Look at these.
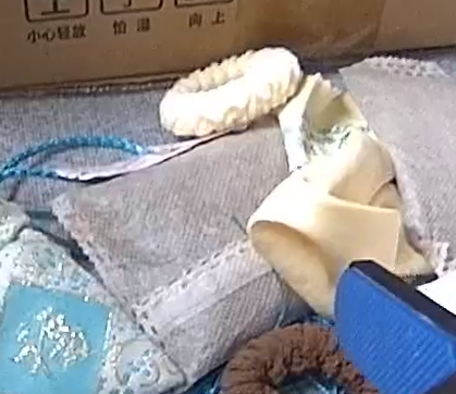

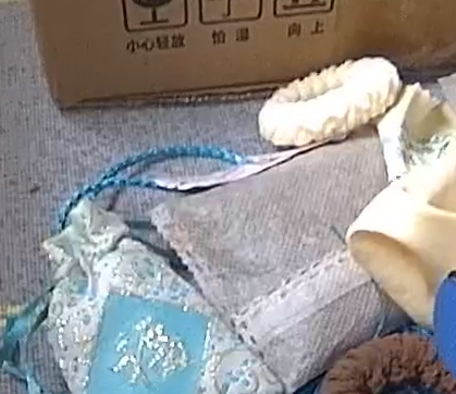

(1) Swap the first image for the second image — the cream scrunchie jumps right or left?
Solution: Right
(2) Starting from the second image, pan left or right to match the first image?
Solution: Right
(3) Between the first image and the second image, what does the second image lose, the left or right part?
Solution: Right
